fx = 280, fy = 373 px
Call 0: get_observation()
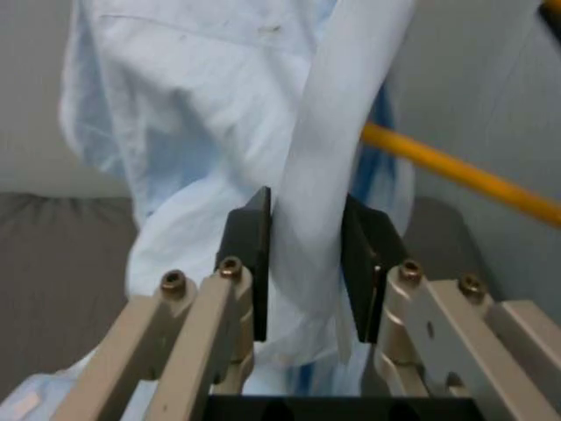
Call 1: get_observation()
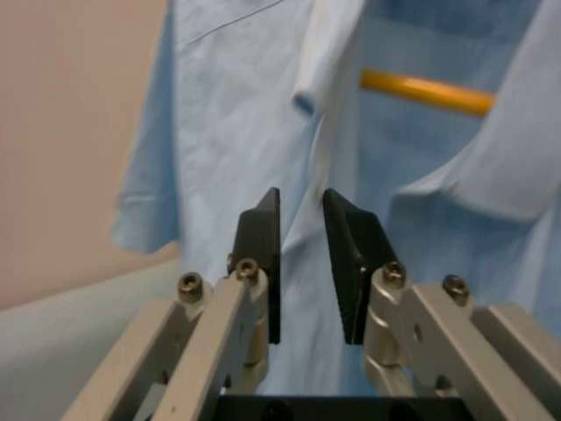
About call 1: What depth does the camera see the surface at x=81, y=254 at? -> 55.5 centimetres.
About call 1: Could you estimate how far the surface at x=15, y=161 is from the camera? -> 46.6 centimetres.
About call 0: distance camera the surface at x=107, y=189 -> 64.0 centimetres.
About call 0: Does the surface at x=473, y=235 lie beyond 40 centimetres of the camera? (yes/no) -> Yes.
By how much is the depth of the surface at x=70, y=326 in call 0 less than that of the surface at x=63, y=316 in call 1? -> 7.3 centimetres.
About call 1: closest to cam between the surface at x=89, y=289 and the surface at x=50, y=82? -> The surface at x=50, y=82.
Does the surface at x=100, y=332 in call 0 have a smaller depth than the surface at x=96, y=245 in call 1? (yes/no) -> Yes.
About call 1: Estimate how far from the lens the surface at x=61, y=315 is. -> 53.3 centimetres.
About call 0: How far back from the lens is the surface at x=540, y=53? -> 45.2 centimetres.
